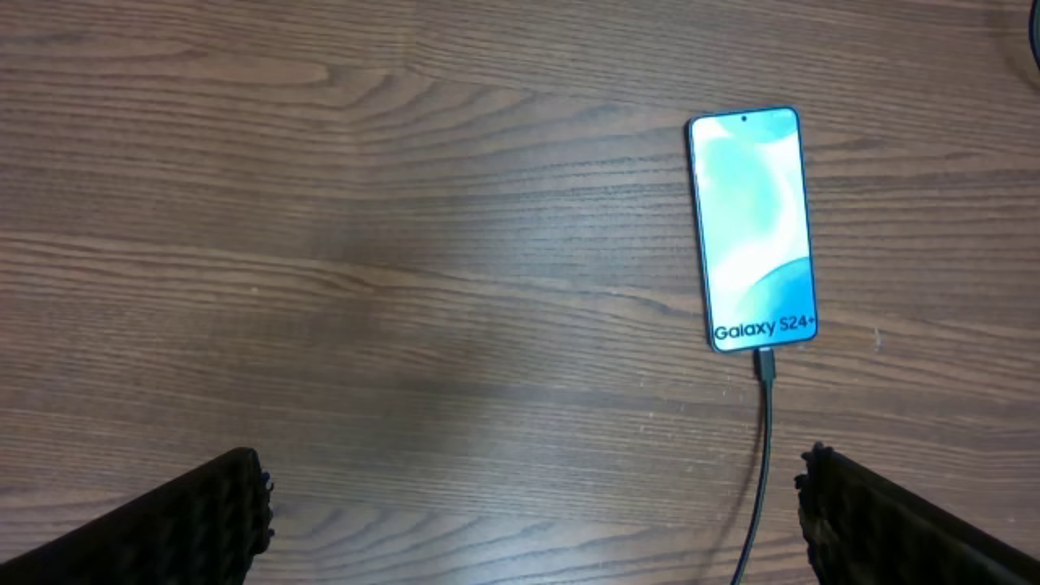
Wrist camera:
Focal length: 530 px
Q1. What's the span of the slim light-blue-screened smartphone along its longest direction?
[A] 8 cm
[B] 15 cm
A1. B

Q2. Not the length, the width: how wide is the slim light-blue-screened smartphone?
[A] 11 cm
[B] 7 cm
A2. B

